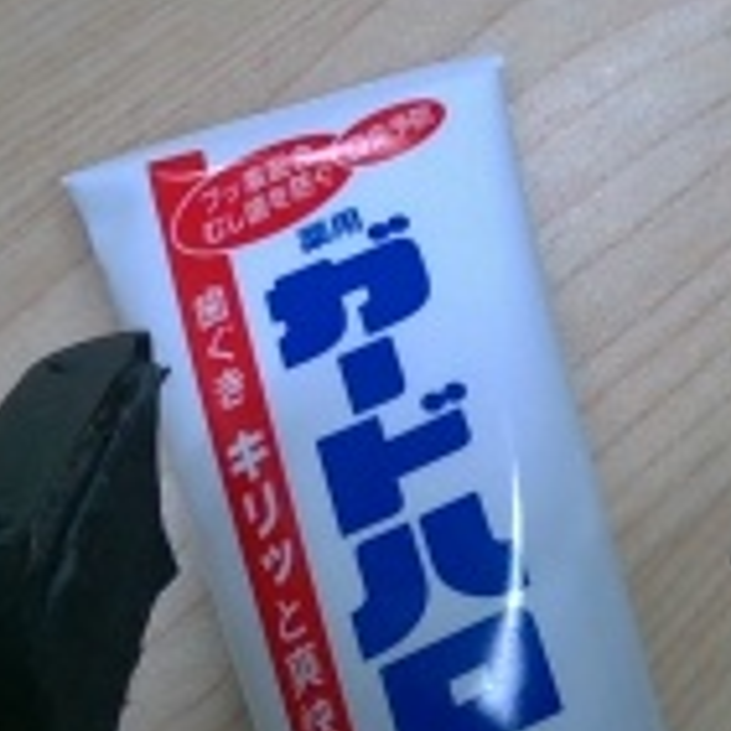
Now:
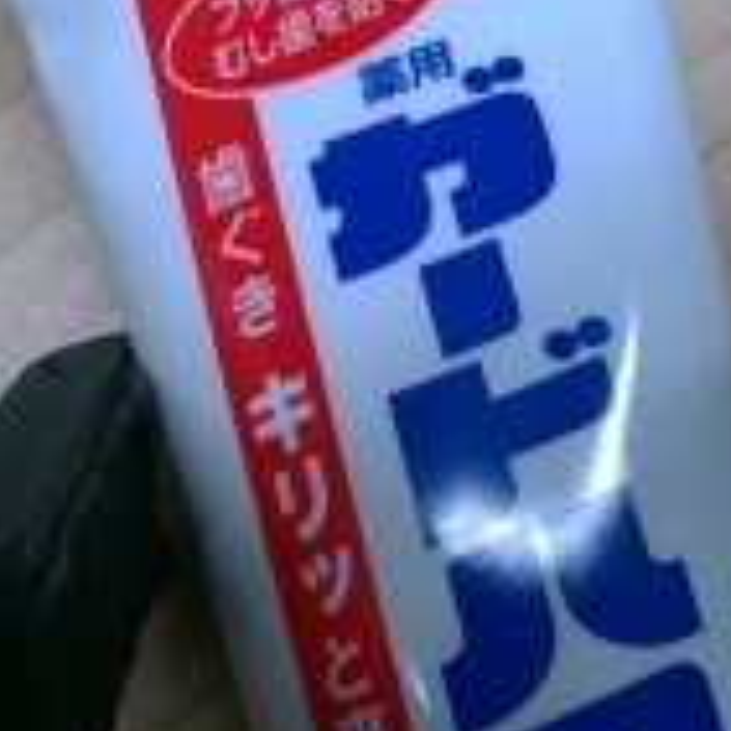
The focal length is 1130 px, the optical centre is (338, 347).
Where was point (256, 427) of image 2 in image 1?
[232, 466]
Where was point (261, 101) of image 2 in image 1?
[234, 256]
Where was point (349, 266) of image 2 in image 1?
[291, 358]
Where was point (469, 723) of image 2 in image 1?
[370, 650]
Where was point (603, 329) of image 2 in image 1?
[462, 389]
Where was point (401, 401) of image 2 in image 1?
[325, 444]
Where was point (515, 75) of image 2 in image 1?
[403, 227]
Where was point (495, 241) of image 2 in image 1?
[389, 336]
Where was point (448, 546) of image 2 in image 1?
[356, 536]
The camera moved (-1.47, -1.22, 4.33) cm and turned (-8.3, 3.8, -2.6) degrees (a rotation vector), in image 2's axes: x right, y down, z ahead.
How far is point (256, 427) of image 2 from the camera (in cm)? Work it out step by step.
Same point in image 1: (232, 466)
Lens distortion: small
Corrected for the turn = (232, 466) rotated by (8.3, -3.8, 2.6) degrees = (155, 295)
Parallax in y = 295 − 427 = -132 px
Pixels from centre = 295 − 347 = -52 px
Depth = (focal length × move down − pixels from centre × move ahead) / parallax = (1130 × (-1.22) − (-52) × 4.33) / (-132) = (-1378.6 − (-225.16)) / (-132) = -1153.44 / (-132) = 8.7 cm
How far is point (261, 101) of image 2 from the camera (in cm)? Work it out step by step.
Same point in image 1: (234, 256)
Lens distortion: small
Corrected for the turn = (234, 256) rotated by (8.3, -3.8, 2.6) degrees = (163, 80)
Parallax in x = 163 − 261 = -98 px
Pixels from centre = 163 − 338 = -175 px
Depth = (focal length × move right − pixels from centre × move ahead) / parallax = (1130 × (-1.47) − (-175) × 4.33) / (-98) = (-1661.1 − (-757.75)) / (-98) = -903.35 / (-98) = 9.2 cm
